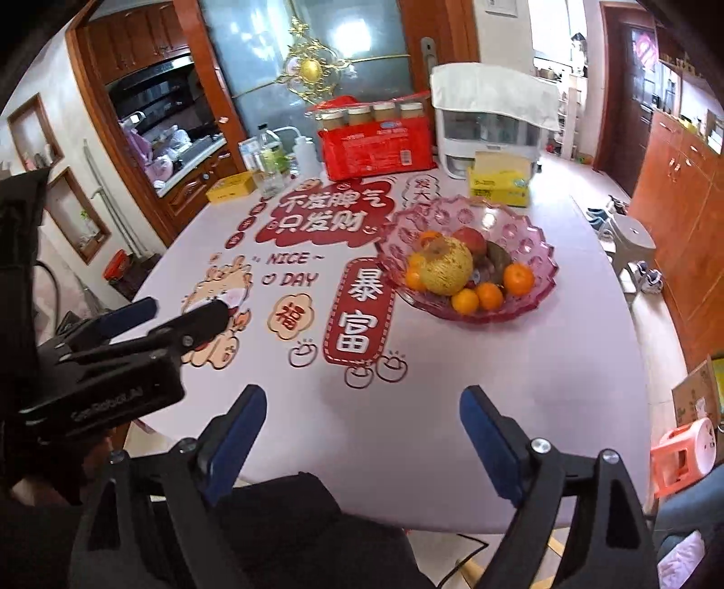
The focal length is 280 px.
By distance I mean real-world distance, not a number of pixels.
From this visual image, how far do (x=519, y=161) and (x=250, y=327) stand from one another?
648 millimetres

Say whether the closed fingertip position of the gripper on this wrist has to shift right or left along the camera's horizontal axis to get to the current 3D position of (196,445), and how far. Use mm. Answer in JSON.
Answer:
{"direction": "left", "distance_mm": 57}

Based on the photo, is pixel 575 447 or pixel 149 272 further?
pixel 149 272

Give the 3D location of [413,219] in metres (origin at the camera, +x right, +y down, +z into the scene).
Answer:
(0.087, -0.159, 0.453)

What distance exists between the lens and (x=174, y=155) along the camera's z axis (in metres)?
1.27

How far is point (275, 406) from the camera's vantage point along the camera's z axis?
354 mm

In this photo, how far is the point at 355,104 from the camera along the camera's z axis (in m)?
0.56

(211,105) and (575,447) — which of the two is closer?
(575,447)

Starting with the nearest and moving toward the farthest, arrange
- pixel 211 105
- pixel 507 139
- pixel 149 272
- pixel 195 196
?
pixel 507 139 < pixel 211 105 < pixel 149 272 < pixel 195 196

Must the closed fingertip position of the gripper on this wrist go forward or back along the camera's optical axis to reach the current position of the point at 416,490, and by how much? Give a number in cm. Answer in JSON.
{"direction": "forward", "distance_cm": 13.2}

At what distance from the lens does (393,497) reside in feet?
0.86

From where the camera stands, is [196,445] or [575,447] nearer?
[196,445]

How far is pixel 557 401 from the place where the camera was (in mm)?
279

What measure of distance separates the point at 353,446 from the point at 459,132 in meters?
0.65

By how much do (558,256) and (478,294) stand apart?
0.815 feet

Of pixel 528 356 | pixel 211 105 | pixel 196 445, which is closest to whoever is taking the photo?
pixel 196 445

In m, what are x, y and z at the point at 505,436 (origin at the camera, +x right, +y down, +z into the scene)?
(0.049, 0.043, 0.080)

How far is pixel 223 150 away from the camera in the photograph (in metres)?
1.62

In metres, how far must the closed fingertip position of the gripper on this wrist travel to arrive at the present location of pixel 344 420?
0.22

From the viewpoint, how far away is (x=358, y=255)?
501 mm

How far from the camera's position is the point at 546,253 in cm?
34.6

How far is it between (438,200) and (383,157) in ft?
0.92

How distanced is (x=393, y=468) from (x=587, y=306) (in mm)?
386

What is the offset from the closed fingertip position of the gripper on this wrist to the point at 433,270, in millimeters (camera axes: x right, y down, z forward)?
(79, -84, 177)

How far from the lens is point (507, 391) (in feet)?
1.00

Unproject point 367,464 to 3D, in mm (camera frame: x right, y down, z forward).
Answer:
(6, 178, 290)

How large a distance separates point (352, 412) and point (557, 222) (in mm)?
558
